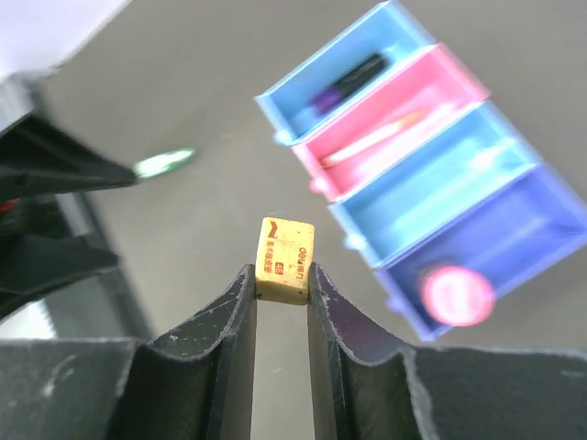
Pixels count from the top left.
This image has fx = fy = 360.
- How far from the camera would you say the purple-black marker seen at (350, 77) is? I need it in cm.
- Around 42.9 cm
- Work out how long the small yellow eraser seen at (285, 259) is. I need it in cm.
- Around 3.4 cm
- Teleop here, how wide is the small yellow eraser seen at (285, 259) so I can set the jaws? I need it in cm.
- Around 2.1 cm
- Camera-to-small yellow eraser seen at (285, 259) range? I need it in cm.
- Around 14.1 cm
